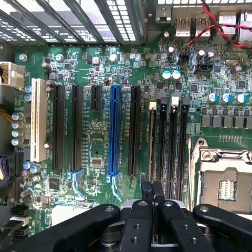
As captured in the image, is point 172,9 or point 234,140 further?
point 234,140

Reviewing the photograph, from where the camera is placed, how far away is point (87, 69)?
21.9cm

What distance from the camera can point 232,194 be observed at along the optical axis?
0.199 metres

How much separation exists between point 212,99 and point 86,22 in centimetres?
13.0

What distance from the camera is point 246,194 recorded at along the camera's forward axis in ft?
0.644

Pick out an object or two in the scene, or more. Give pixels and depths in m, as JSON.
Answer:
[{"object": "CPU socket", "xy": [229, 189], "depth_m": 0.199}, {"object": "ram", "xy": [152, 144], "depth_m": 0.208}, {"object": "motherboard", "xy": [99, 147], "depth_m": 0.220}]

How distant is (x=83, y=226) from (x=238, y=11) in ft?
0.637

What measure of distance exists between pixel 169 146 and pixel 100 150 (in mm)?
72

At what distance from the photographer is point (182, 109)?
19.5 cm

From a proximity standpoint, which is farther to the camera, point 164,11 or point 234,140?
point 234,140

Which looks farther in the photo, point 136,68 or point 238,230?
point 136,68

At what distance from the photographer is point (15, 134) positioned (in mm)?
224

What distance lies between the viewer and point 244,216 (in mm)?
196

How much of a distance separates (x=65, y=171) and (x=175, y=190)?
4.67 inches

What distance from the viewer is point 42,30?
18.7 cm

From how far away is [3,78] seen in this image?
205 mm

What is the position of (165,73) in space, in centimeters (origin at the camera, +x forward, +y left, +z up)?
(19.9, -3.8, 5.1)

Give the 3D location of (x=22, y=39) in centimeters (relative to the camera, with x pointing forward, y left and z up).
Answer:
(21.1, 10.3, 8.7)
